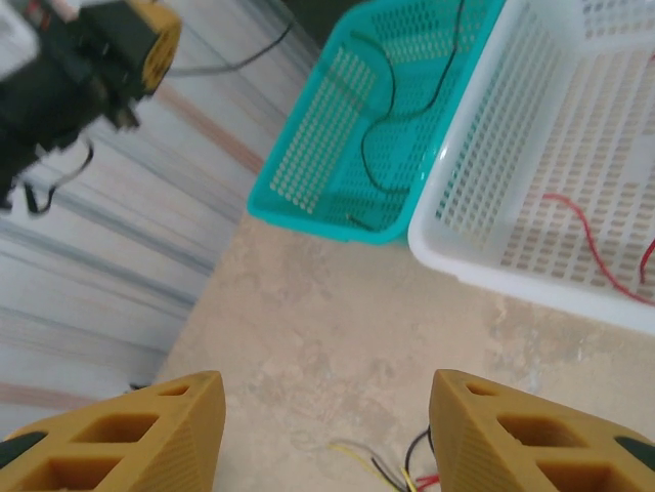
Tell me which of point (117,122) and point (429,319) is more distant from the lens. Reply in plain English.
Answer:
Point (429,319), by depth.
is point (549,79) closer than 900 millimeters to the camera
Reply YES or NO.
Answer:
YES
Pick the farther one: point (606,87) or point (182,250). Reply in plain English.
Answer:
It would be point (182,250).
farther from camera: point (124,230) than point (433,468)? Reply YES or NO.
Answer:
YES
Point (182,250) from point (124,230), distance? Reply in plain English.
Answer:
My estimate is 110 millimeters.
